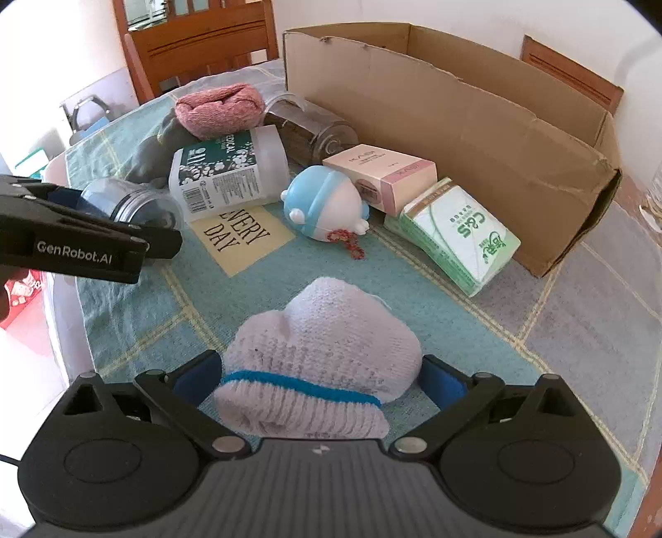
Q1. Tell me the distance between the white sock at x=318, y=355 and the surface at x=425, y=198. No need to be exact. Reply in plain English.
A1. Between the white sock at x=318, y=355 and the surface at x=425, y=198, the distance is 114mm.

Q2. What distance separates the surface at x=437, y=486 from the surface at x=567, y=310? No need to be exact. Reply in plain English.
A2. Between the surface at x=437, y=486 and the surface at x=567, y=310, the distance is 200mm.

Q3. From where this photo was taken, how far away is the white sock at x=318, y=355? No need to be exact. Reply in plain English.
A3. The depth of the white sock at x=318, y=355 is 114mm.

Q4. Camera-wise, the surface at x=437, y=486 or the surface at x=467, y=414, which is closer? Reply in plain English.
A4. In the comparison between the surface at x=437, y=486 and the surface at x=467, y=414, the closer to the camera is the surface at x=437, y=486.

Q5. For the surface at x=261, y=125 and the surface at x=567, y=310, whose distance to the camera is larger? Reply in plain English.
A5. Of the surface at x=261, y=125 and the surface at x=567, y=310, the one farther from the camera is the surface at x=261, y=125.

Q6. Find the distance between the surface at x=425, y=198 and the camera. No need to be exact. Reply in plain English.
A6. The photo places the surface at x=425, y=198 at a depth of 170mm.

Q7. In the actual world, the surface at x=261, y=125 is how far from the surface at x=268, y=243? No need to be exact. Reply in plain English.
A7. The distance of the surface at x=261, y=125 from the surface at x=268, y=243 is about 104mm.

